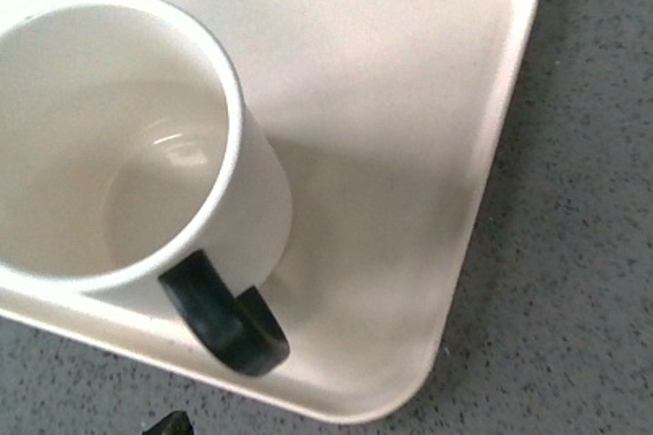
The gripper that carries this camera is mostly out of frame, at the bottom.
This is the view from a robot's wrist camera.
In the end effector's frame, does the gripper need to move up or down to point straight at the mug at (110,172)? Down
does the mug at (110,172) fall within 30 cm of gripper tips Yes
